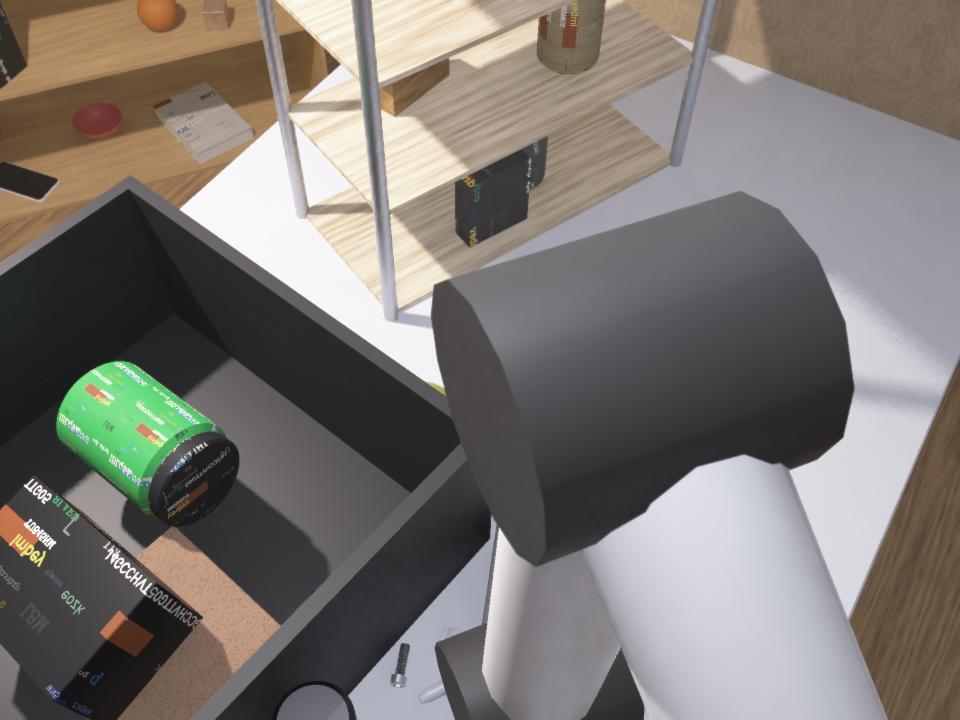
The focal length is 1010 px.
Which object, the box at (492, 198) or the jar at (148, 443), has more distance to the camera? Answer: The box
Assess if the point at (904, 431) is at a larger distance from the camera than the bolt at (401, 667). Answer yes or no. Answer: Yes
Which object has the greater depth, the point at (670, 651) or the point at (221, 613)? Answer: The point at (221, 613)
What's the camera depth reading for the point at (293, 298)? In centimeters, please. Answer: Approx. 78.6 centimeters
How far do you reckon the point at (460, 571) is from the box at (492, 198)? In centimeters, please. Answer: Approx. 37.5 centimeters
